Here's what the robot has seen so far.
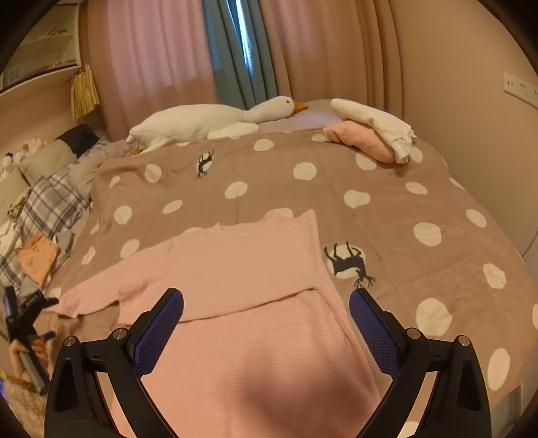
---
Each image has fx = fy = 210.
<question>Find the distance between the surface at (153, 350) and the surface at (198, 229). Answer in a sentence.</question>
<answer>The surface at (198, 229) lies at a distance from the surface at (153, 350) of about 427mm.</answer>
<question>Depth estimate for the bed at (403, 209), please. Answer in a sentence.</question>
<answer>Judging by eye, the bed at (403, 209) is 402mm from the camera.</answer>
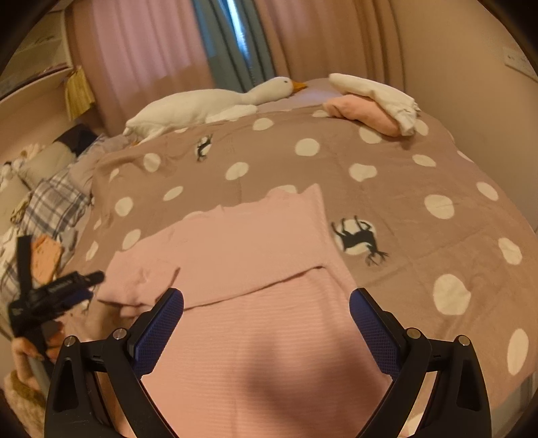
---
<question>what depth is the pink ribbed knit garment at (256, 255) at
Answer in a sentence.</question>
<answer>The pink ribbed knit garment at (256, 255) appears at a camera distance of 314mm.</answer>
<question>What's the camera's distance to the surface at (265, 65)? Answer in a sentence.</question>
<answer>The camera depth at the surface at (265, 65) is 982mm.</answer>
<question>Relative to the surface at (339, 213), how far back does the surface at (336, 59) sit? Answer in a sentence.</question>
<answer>The distance from the camera to the surface at (336, 59) minus the distance to the surface at (339, 213) comes out to 576mm.</answer>
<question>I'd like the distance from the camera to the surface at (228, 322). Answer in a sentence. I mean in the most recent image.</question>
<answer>The surface at (228, 322) lies at roughly 252mm from the camera.</answer>
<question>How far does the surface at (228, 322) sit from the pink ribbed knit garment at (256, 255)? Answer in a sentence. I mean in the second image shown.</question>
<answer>The distance separating the pink ribbed knit garment at (256, 255) and the surface at (228, 322) is roughly 109mm.</answer>
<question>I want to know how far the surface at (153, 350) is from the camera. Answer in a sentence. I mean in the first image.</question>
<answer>Judging by eye, the surface at (153, 350) is 70mm from the camera.</answer>
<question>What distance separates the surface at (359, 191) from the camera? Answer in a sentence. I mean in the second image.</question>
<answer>The distance between the camera and the surface at (359, 191) comes out to 377mm.</answer>
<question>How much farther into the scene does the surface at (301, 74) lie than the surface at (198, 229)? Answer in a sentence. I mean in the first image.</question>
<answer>The distance from the camera to the surface at (301, 74) minus the distance to the surface at (198, 229) comes out to 558mm.</answer>
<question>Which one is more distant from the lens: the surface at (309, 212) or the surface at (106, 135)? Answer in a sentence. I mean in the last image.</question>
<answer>Depth comparison of the surface at (309, 212) and the surface at (106, 135): the farther is the surface at (106, 135).</answer>
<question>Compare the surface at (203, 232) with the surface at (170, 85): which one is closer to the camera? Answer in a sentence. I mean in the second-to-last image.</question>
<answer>Of the surface at (203, 232) and the surface at (170, 85), the shallower in depth is the surface at (203, 232).</answer>
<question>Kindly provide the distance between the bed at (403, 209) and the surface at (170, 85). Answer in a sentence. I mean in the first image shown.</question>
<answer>The surface at (170, 85) lies at a distance from the bed at (403, 209) of about 1563mm.</answer>
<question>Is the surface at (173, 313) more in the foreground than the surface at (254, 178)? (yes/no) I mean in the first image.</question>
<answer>yes</answer>
